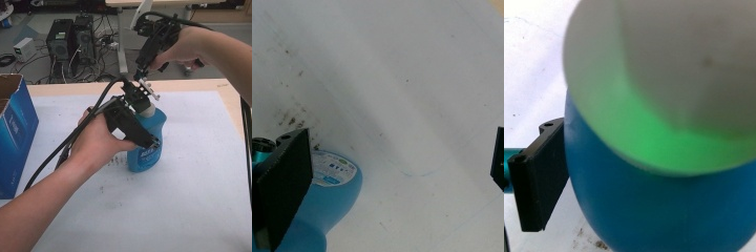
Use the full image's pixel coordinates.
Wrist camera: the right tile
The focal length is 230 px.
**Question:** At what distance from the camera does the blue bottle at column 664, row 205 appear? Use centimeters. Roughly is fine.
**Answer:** 7 centimeters

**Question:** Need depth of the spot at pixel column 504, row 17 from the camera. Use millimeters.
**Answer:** 273 millimeters

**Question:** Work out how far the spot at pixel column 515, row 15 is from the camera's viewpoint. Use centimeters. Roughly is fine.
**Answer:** 27 centimeters

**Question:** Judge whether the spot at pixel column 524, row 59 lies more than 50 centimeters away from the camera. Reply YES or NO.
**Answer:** NO

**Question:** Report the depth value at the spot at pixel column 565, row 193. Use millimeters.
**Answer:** 208 millimeters

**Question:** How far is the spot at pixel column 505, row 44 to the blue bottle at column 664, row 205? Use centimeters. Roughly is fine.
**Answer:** 27 centimeters

